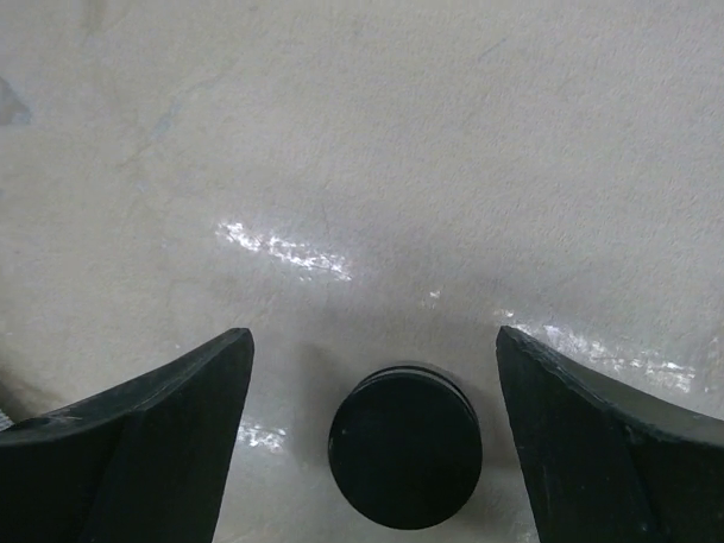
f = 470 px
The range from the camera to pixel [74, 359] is 193 millimeters.
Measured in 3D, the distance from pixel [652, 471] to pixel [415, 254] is 115 millimeters.
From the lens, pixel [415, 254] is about 171 millimeters away.
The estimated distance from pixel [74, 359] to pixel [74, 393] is 14 millimeters.
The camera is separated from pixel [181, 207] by 191 millimeters.
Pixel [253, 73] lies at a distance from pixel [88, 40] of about 80 millimeters.
